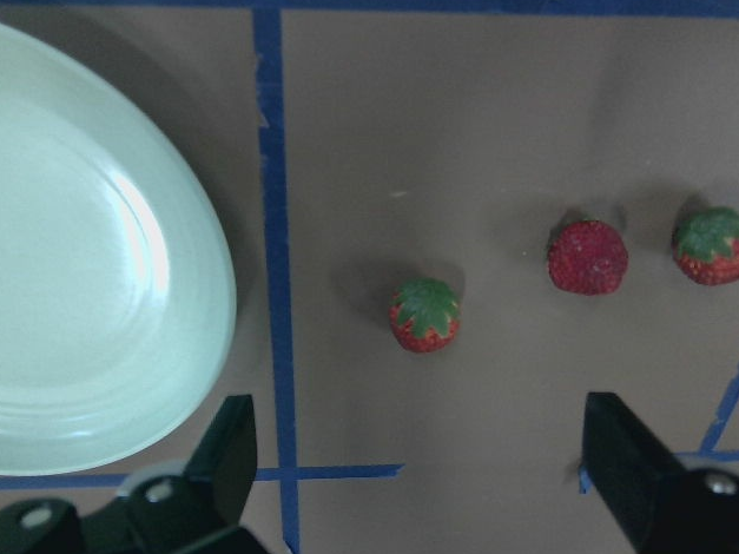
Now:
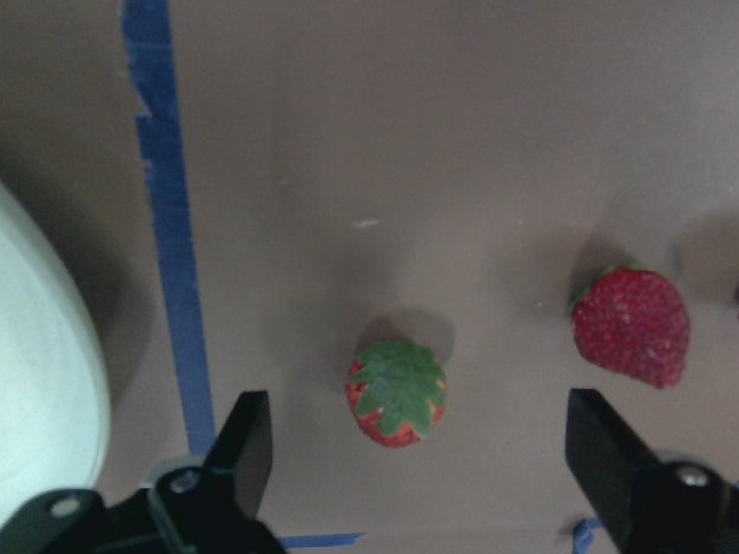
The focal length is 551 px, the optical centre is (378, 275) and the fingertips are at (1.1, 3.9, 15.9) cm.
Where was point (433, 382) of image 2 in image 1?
[448, 301]
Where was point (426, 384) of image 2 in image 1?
[443, 301]
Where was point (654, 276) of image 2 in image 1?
[599, 222]
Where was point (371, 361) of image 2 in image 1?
[405, 288]
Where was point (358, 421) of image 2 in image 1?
[397, 333]
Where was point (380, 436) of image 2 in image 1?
[413, 339]
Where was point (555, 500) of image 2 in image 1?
[557, 433]
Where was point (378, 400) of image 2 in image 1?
[410, 311]
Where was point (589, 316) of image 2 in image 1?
[556, 252]
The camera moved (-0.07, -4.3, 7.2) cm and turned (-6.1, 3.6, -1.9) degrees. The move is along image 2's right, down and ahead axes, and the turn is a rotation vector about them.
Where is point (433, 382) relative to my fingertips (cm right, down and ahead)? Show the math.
Match in image 1: (448, 301)
Lens distortion: small
Corrected for the turn = (448, 301) rotated by (6.1, -3.6, 1.9) degrees = (413, 244)
Shift in y = 244 - 382 = -138 px
Pixels from centre = 244 - 275 = -31 px
Depth = (focal length * move down - pixels from centre * move ahead) / shift = (551 * (-4.3) - (-31) * 7.2) / (-138) = (-2369.3 - (-223.2)) / (-138) = -2146.1 / (-138) = 15.6 cm
Right of the camera = (x - centre x) * depth / focal length = (433 - 378) * 15.6 / 551 = 1.6 cm
Down from the camera = (y - centre y) * depth / focal length = (382 - 275) * 15.6 / 551 = 3.0 cm
From the fingertips = (right, down, depth) - fingertips = (1.6, 3.0, 15.6) - (1.1, 3.9, 15.9) = (0.5, -0.9, -0.3) cm
If I closed now, would that point be between the fingertips? yes
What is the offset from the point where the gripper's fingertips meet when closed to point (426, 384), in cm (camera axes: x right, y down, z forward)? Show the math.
Match in image 1: (443, 301)
Lens distortion: small
Corrected for the turn = (443, 301) rotated by (6.1, -3.6, 1.9) degrees = (408, 244)
Shift in y = 244 - 384 = -140 px
Pixels from centre = 244 - 275 = -31 px
Depth = (focal length * move down - pixels from centre * move ahead) / shift = (551 * (-4.3) - (-31) * 7.2) / (-140) = (-2369.3 - (-223.2)) / (-140) = -2146.1 / (-140) = 15.3 cm
Right of the camera = (x - centre x) * depth / focal length = (426 - 378) * 15.3 / 551 = 1.3 cm
Down from the camera = (y - centre y) * depth / focal length = (384 - 275) * 15.3 / 551 = 3.0 cm
From the fingertips = (right, down, depth) - fingertips = (1.3, 3.0, 15.3) - (1.1, 3.9, 15.9) = (0.2, -0.9, -0.6) cm
If I closed now, would that point be between the fingertips? yes
